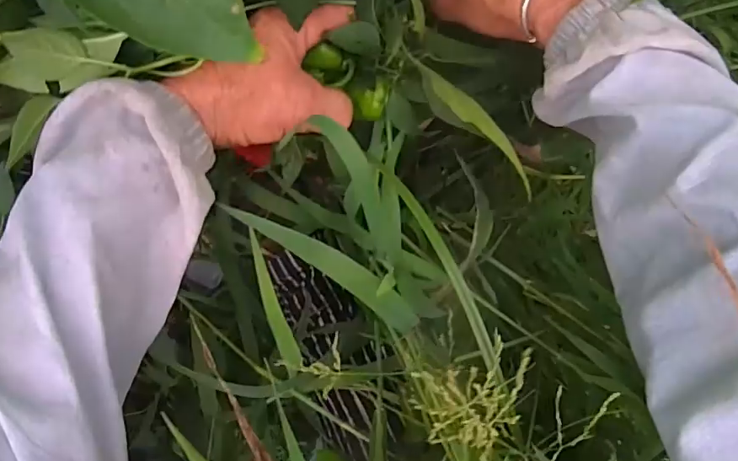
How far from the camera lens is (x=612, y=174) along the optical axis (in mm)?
216

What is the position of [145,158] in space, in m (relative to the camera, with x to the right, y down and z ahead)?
(-0.097, -0.030, 0.206)

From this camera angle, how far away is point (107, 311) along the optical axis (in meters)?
0.20

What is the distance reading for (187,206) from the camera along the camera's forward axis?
207mm

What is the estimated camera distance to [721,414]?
0.470ft

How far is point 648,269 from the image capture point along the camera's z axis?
0.21 metres

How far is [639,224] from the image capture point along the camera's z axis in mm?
212

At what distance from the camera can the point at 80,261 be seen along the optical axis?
17.9cm

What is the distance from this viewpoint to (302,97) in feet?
0.82

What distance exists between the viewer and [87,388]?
17.5 centimetres
